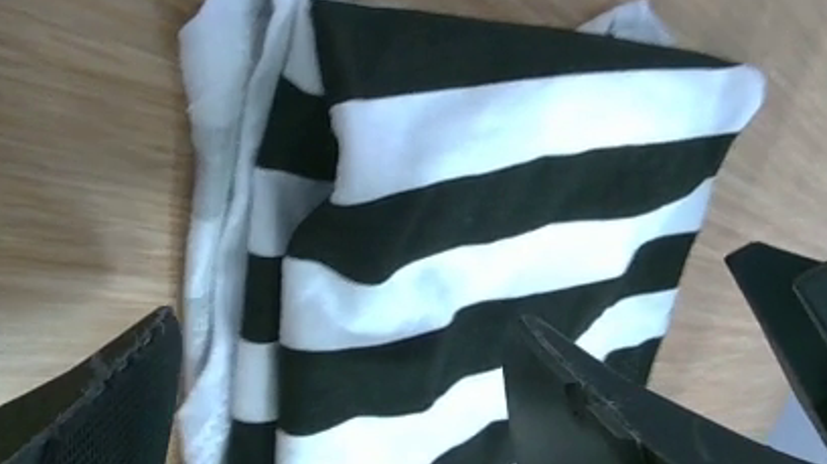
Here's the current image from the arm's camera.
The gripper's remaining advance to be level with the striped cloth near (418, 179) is 29 millimetres.
